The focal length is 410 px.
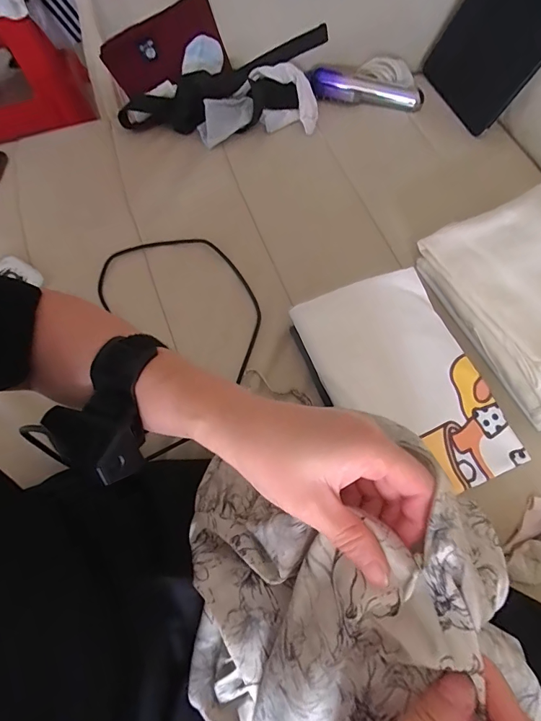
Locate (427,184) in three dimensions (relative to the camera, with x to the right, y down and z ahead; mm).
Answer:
(253, -284, 657)

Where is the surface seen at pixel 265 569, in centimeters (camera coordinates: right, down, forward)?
(-0.3, 15.0, 29.0)

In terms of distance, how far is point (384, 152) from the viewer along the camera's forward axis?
2.170 feet

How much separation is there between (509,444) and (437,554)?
0.282m

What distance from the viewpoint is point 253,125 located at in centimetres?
64.6

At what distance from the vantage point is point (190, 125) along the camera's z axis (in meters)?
0.666

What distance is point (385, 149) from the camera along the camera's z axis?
662 mm

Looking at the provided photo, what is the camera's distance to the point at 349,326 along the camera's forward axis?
0.460 metres

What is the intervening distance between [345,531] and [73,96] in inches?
53.32

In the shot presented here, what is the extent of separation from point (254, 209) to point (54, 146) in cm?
36.6

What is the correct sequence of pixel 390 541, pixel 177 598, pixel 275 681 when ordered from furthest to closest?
1. pixel 177 598
2. pixel 275 681
3. pixel 390 541

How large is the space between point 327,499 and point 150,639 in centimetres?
23.0

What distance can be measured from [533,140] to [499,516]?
562 mm

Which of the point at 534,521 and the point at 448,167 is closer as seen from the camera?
the point at 534,521

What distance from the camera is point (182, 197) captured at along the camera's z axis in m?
0.627

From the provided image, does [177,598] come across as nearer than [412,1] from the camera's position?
Yes

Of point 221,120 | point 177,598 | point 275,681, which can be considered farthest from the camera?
point 221,120

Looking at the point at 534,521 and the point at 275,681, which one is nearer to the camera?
the point at 275,681

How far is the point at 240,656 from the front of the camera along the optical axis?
286 millimetres

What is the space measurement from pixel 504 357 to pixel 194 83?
1.975 ft

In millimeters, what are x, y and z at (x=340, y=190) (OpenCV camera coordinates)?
(113, -274, 655)

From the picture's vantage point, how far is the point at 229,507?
0.348 metres

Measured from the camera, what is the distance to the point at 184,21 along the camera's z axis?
0.598 metres
